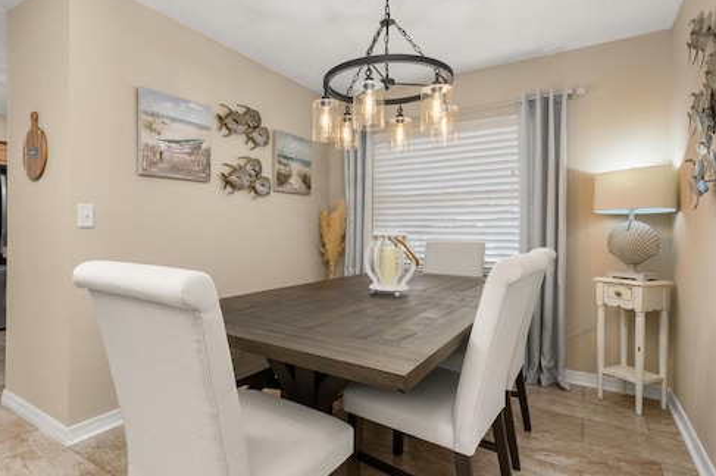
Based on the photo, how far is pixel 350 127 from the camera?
87.6 inches

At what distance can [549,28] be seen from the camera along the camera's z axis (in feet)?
9.50

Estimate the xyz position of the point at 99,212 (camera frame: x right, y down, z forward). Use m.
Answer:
(-1.40, -0.14, 2.17)

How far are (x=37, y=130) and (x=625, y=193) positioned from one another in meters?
3.36

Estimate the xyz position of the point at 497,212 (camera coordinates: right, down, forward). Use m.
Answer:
(1.11, -0.21, 3.53)

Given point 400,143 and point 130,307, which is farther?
point 400,143

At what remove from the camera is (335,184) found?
14.0 feet

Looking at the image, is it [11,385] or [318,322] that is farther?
[11,385]

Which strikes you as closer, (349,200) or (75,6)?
(75,6)

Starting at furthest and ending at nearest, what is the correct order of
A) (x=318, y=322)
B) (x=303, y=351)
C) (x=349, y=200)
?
(x=349, y=200), (x=318, y=322), (x=303, y=351)

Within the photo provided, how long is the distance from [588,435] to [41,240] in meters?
3.13

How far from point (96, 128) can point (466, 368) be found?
2148 mm

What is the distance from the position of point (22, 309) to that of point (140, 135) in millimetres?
1218

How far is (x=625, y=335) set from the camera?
2931 millimetres

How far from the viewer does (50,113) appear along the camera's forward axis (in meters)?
2.11

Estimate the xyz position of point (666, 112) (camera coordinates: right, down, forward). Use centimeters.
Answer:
(200, -82, 296)

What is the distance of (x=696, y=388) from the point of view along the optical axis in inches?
88.7

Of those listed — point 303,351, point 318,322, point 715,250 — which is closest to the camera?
point 303,351

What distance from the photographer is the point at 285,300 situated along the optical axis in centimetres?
198

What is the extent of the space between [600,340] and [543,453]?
38.0 inches

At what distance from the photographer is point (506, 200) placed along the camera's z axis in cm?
350

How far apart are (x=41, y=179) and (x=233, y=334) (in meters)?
1.67

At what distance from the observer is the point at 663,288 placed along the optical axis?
271cm
